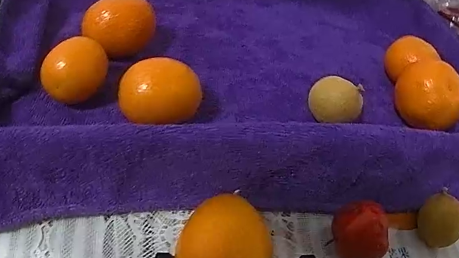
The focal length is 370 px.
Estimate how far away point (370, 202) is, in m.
0.14
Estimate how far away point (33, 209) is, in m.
0.12
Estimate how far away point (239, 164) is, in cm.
12.7
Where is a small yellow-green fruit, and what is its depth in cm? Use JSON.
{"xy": [333, 99], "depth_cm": 16.8}
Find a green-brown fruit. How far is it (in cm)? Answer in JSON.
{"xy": [439, 220], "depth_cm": 14.1}
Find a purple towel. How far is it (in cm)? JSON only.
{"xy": [241, 139], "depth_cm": 12.3}
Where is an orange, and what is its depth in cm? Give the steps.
Location: (223, 252)
Opposite edges: (174, 253), (273, 253)
Size in the image = 273 - 174 = 99 px
Physical size: about 3.0 cm
Distance from the camera = focal length * physical size / size in the image = 370 * 3.0 / 99 = 11.2 cm
